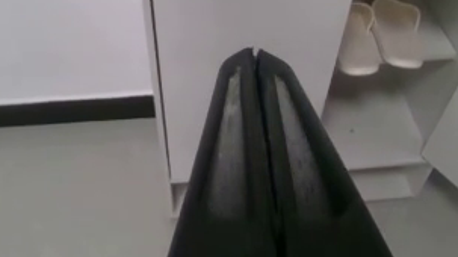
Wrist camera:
<question>Which side edge of the frame is the slipper farthest from: left or right?</question>
<answer>Left.</answer>
<question>If you counted objects on each side of the photo's vertical midline, which side's count, right or left, would leave out the slipper?</question>
<answer>Left.</answer>
